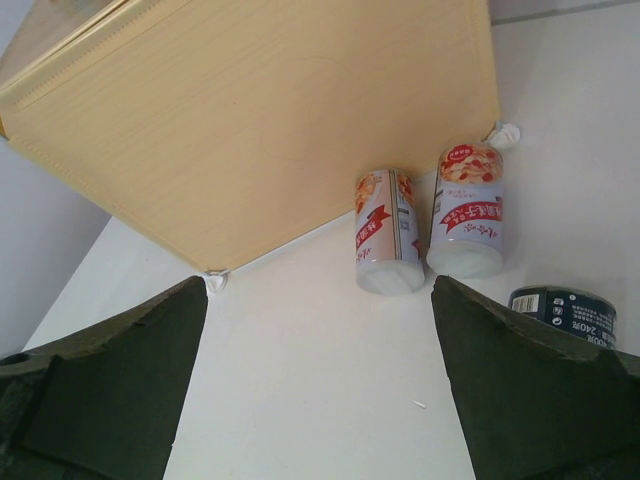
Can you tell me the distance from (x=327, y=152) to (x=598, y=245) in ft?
0.875

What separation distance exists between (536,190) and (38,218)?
79.1 cm

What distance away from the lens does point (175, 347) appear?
11.8 centimetres

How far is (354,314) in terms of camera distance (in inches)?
16.37

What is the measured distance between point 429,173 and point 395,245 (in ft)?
0.461

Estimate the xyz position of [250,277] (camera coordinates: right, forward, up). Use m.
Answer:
(-0.094, 0.507, -0.049)

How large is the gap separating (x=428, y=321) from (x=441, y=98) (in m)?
0.219

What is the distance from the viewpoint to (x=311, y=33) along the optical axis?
1.013 ft

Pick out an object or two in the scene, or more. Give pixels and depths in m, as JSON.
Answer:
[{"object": "dark can", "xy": [564, 313], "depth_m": 0.266}]

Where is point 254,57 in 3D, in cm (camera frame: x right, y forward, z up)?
(-5.5, 31.3, 14.7)

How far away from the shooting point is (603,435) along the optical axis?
0.199 ft

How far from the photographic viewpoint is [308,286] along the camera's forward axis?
461 millimetres

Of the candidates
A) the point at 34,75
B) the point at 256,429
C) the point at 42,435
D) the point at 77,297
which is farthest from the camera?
the point at 77,297

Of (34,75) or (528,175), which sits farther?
(528,175)

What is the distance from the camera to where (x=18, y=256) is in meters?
0.681

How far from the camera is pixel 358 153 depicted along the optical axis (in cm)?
41.5

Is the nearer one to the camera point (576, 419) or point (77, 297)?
point (576, 419)

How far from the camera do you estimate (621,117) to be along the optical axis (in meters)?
0.400
